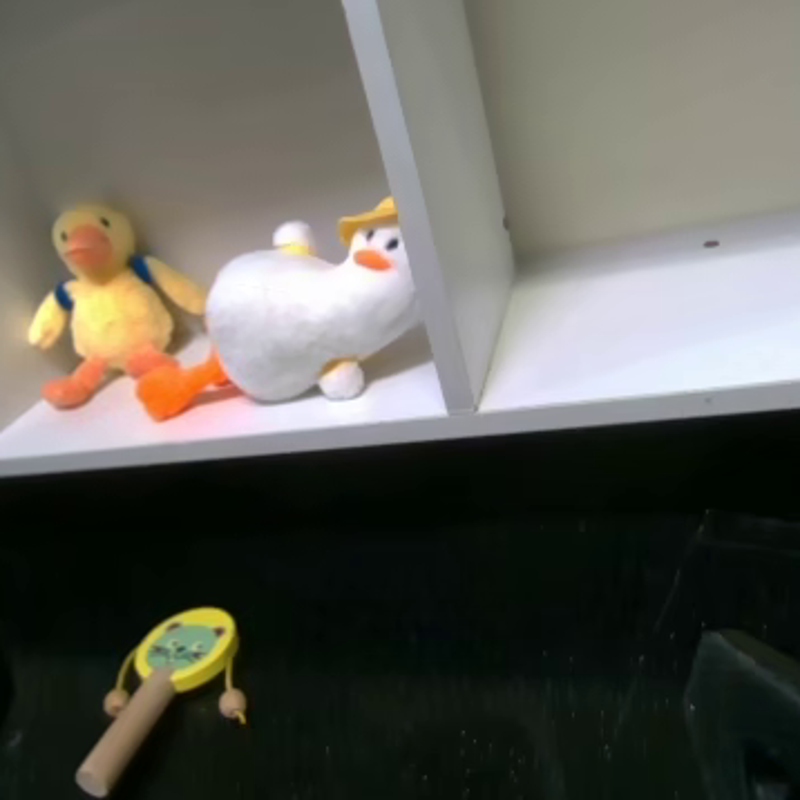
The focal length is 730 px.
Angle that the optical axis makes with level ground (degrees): 26 deg
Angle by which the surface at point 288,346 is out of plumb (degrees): 1 deg
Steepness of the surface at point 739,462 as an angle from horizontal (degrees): 0 deg
